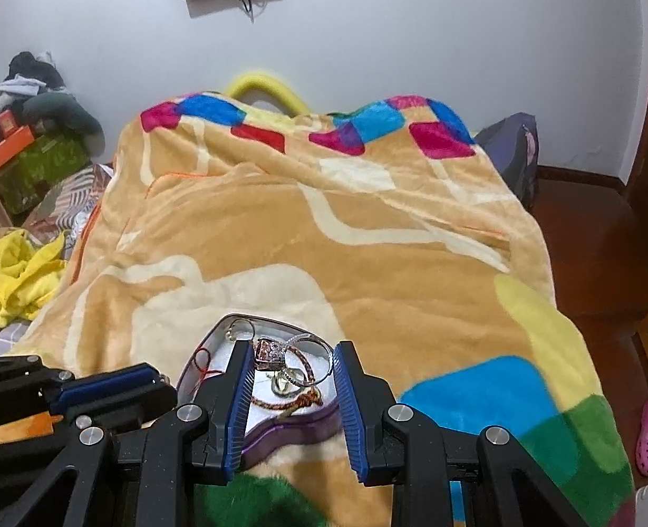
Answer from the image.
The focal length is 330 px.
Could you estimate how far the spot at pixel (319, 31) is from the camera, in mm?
About 1070 millimetres.
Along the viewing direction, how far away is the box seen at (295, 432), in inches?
About 6.2 inches.
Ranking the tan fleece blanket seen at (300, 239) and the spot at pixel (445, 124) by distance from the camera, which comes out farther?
The spot at pixel (445, 124).
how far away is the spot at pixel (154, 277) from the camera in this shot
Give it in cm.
About 27.7 centimetres.
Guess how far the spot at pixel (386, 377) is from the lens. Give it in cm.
About 19.6 centimetres.
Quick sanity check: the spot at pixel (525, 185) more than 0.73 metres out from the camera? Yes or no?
Yes.
